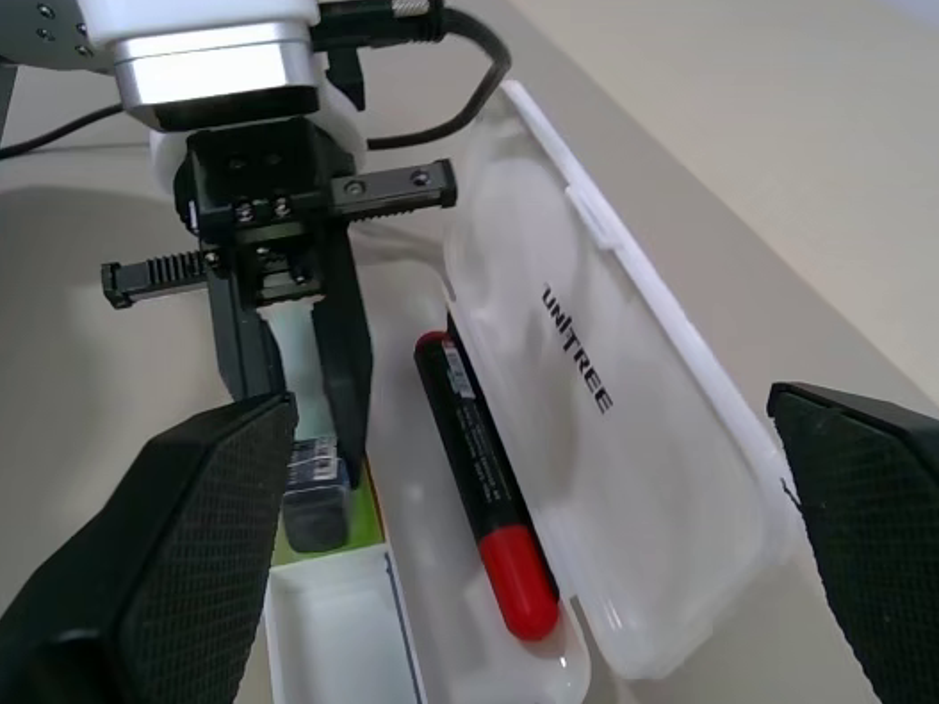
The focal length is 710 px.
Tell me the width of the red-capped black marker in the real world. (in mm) Approx. 18mm
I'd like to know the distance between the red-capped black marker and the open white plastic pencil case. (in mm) Approx. 74mm
